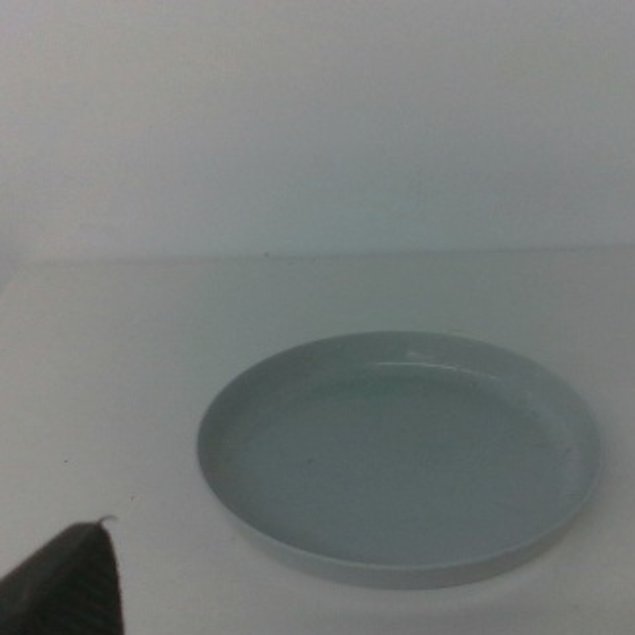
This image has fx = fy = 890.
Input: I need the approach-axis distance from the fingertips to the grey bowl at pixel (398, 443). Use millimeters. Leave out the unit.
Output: 284
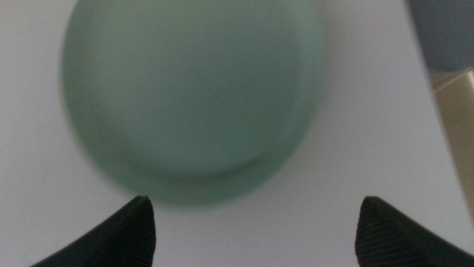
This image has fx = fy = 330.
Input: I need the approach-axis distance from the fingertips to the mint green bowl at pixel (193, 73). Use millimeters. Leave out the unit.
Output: 155
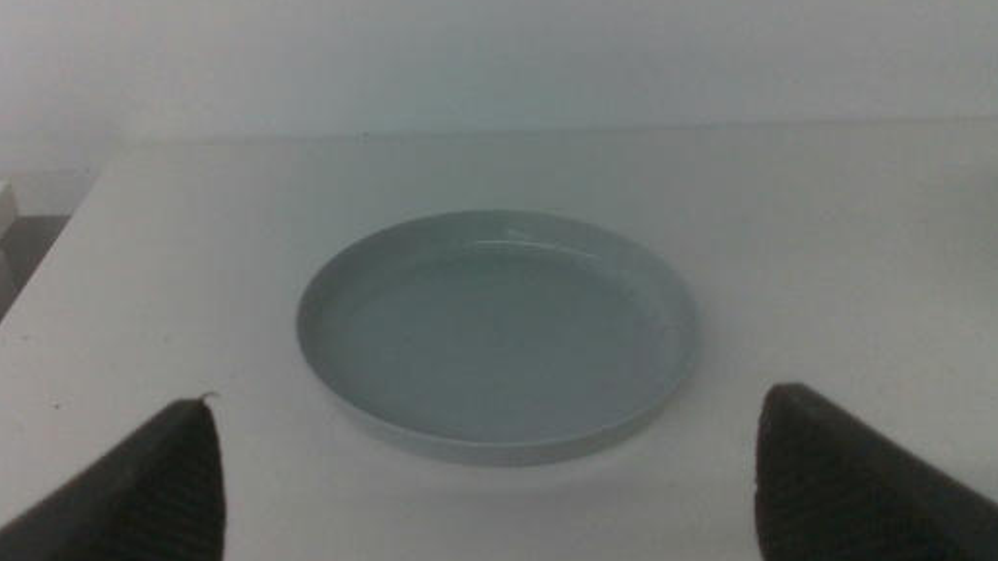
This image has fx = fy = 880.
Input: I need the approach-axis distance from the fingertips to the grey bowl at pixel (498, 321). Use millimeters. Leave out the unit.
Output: 283
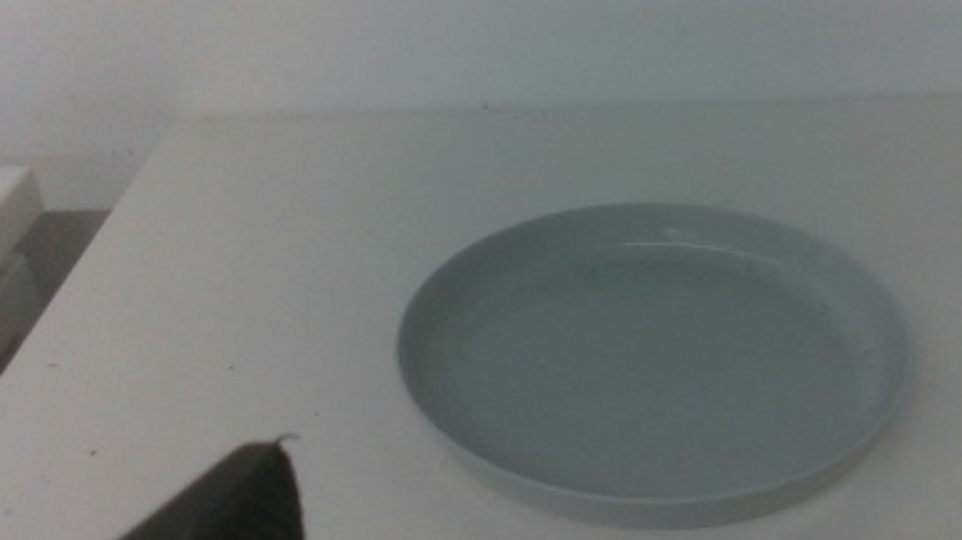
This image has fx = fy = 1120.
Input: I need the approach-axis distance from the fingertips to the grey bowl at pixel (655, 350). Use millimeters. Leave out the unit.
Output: 279
